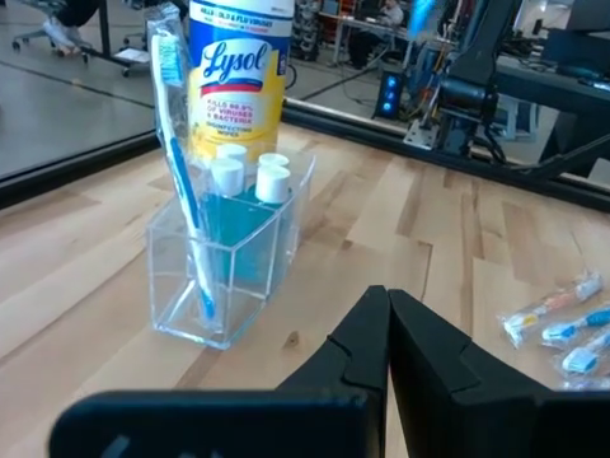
Question: How wide is the white cap at column 273, row 176, so I know how far to open the claw? In centimetres, please.
Answer: 2.2 cm.

Question: Find the depth of the white cap at column 273, row 176. In centimetres, please.
Answer: 28.3 cm.

Question: Please give distance of the white cap at column 273, row 176 from the blue-white brush at column 165, row 64. In centimetres, please.
Answer: 9.6 cm.

